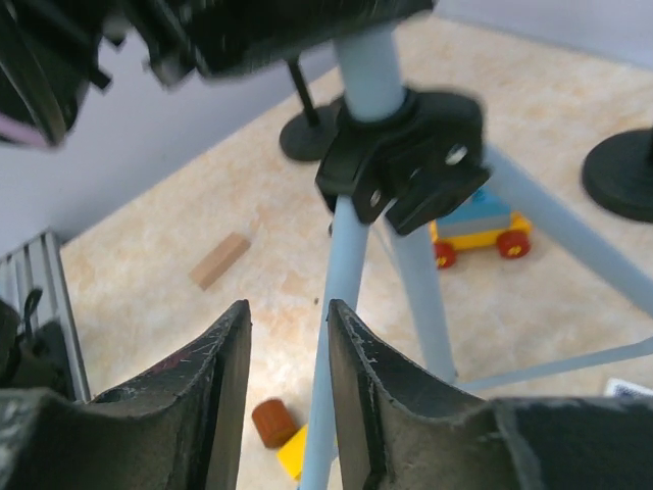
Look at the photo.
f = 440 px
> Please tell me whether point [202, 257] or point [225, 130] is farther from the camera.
Point [225, 130].
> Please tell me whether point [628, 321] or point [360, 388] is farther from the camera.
Point [628, 321].
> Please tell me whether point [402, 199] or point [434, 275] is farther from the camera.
Point [434, 275].
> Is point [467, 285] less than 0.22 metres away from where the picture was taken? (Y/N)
N.
